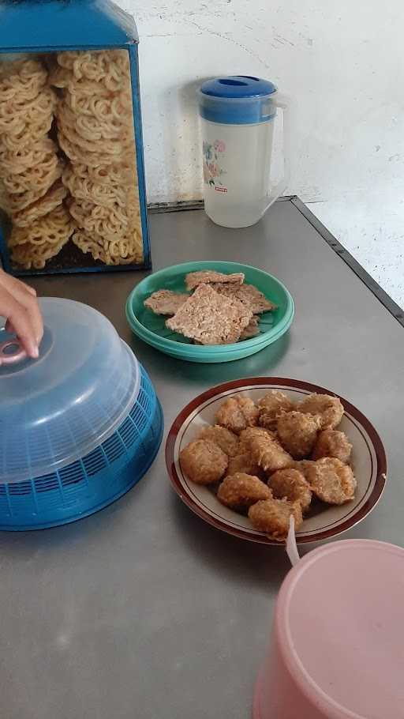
Find the true width of the plastic pitcher at column 240, row 148. I need it in inches.
5.1
The length of the plastic pitcher at column 240, row 148 is what, in inches?
9.2
Teleop here, how wide is the ceramic plate with brown rim at column 319, row 511 so I can set the jaws, in inches?
9.3
